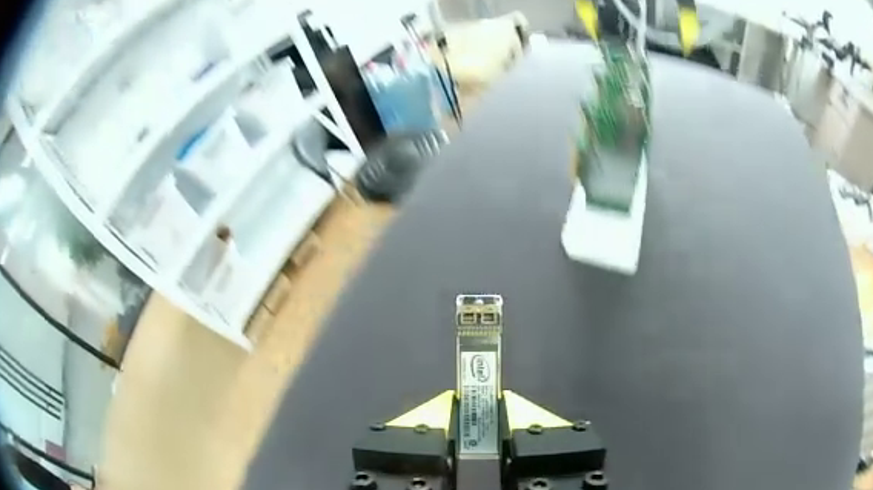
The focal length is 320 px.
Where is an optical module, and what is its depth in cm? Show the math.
Pixel: (478, 343)
Edges: (455, 377), (501, 377)
Size in the image = 501 - 455 = 46 px
Real size ≈ 1.6 cm
Depth = focal length × real size / size in the image = 320 × 1.6 / 46 = 11.1 cm
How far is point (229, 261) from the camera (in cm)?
105.2
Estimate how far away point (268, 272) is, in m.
1.250
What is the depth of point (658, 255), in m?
0.313
